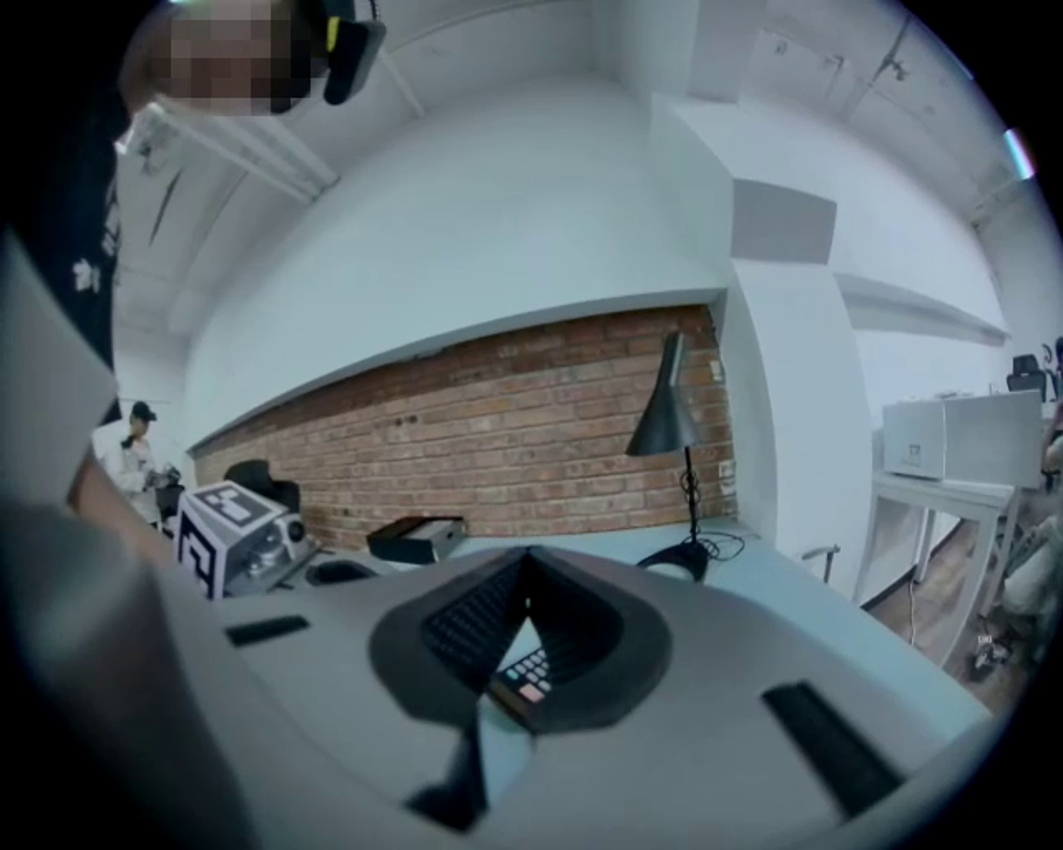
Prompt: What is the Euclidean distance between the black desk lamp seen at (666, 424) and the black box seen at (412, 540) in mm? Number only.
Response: 698

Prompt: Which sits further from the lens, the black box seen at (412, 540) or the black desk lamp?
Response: black box

